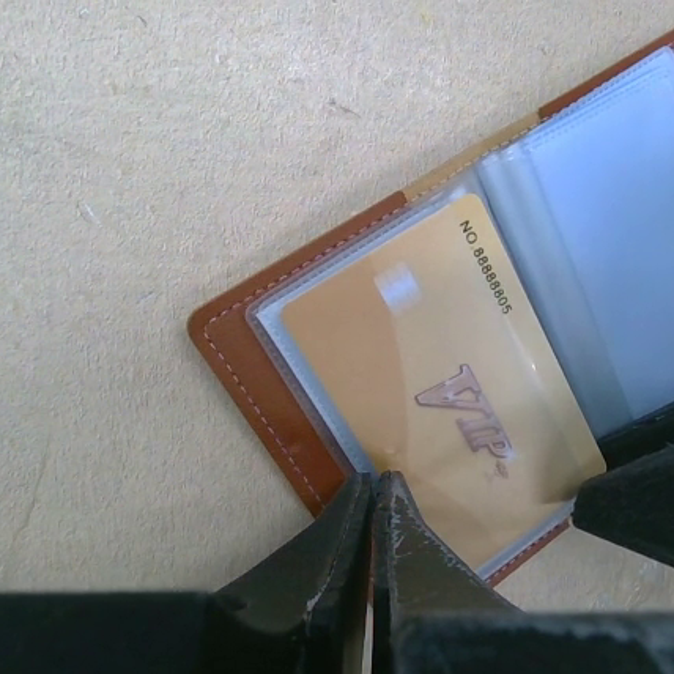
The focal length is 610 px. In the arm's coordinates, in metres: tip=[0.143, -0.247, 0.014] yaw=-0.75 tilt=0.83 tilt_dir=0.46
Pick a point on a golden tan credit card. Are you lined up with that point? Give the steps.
Golden tan credit card: pixel (432, 394)
Going straight down, the gripper lands at: (363, 478)
Offset right in the image ≈ 0.014 m
Offset up in the image ≈ 0.021 m
Image right, in the arm's axes = (cos(yaw), sin(yaw)) = (cos(-0.75), sin(-0.75)) = (0.732, -0.682)
Image up, in the arm's axes = (-sin(yaw), cos(yaw)) = (0.682, 0.732)
Move = offset right × image right + offset up × image up = 0.014 × (0.732, -0.682) + 0.021 × (0.682, 0.732) = (0.025, 0.006) m
New position = tip + move = (0.143, -0.247) + (0.025, 0.006) = (0.168, -0.241) m
Length of the move = √(0.025² + 0.006²) = 0.026 m
Lined up (within 0.02 m)? 0.026 ≥ 0.02, so no
